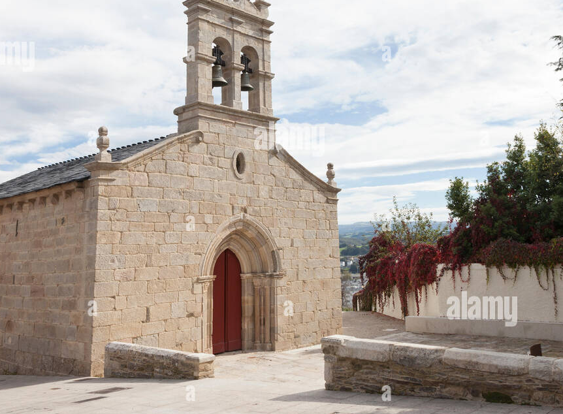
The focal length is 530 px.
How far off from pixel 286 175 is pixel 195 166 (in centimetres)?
281

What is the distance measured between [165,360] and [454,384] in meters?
4.38

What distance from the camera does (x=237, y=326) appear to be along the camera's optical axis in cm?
1258

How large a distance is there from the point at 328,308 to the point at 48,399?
7865 mm

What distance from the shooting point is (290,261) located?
43.0 feet

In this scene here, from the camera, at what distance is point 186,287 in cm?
1091

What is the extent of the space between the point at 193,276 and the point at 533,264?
8.25 meters

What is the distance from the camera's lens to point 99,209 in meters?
9.58

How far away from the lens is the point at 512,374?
18.6 feet

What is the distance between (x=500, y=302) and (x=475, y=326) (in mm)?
895

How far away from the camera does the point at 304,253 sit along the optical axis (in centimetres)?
1351

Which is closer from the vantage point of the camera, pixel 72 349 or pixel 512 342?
pixel 72 349

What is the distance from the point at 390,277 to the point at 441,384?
13218 mm

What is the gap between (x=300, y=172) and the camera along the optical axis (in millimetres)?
13582

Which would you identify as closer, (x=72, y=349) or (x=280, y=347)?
(x=72, y=349)

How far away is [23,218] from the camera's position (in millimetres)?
11712

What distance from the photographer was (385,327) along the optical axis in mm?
16718

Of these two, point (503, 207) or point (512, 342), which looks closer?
point (512, 342)

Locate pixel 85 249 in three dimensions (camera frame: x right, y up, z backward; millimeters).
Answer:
(-3546, -762, -9673)

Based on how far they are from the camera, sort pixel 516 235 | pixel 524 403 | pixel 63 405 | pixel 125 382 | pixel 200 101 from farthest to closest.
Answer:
pixel 516 235
pixel 200 101
pixel 125 382
pixel 63 405
pixel 524 403

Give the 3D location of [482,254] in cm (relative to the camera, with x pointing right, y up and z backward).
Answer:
(537, -125, -1410)

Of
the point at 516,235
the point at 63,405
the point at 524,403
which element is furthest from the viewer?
the point at 516,235

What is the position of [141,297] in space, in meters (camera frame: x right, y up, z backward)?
(-2.64, -1.69, -10.13)
